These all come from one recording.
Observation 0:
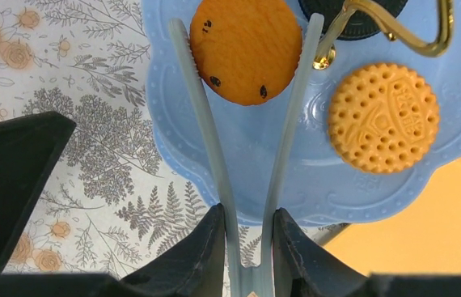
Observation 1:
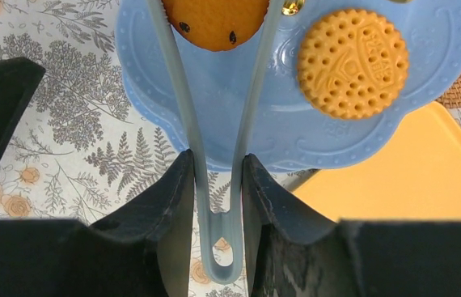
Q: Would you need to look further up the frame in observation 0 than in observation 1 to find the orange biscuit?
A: no
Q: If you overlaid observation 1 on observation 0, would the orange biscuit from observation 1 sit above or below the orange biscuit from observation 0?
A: above
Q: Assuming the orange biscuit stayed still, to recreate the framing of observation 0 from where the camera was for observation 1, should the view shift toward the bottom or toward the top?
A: toward the top
